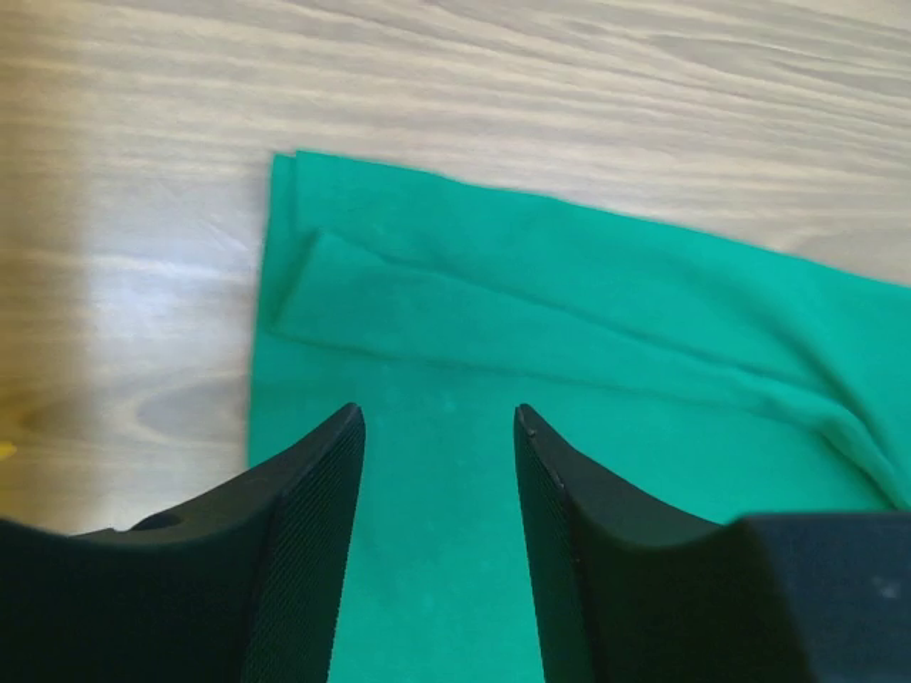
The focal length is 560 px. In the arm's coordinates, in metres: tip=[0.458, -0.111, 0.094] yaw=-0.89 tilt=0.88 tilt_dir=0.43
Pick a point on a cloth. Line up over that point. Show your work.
Cloth: at (738, 373)
Where the gripper would land: (388, 380)
Error right in the image ≈ 0.178 m
Error up in the image ≈ -0.003 m
Image right, in the arm's axes = (cos(yaw), sin(yaw)) = (cos(-0.89), sin(-0.89)) = (0.629, -0.777)
Image up, in the arm's axes = (-sin(yaw), cos(yaw)) = (0.777, 0.629)
Move = error right × image right + error up × image up = 0.178 × (0.629, -0.777) + (-0.003) × (0.777, 0.629) = (0.110, -0.140) m
Target = tip + move = (0.458, -0.111) + (0.110, -0.140) = (0.568, -0.251) m
Length of the move = √(0.110² + (-0.140)²) = 0.178 m
Already lined up (within 0.02 m)? 0.178 ≥ 0.02, so no
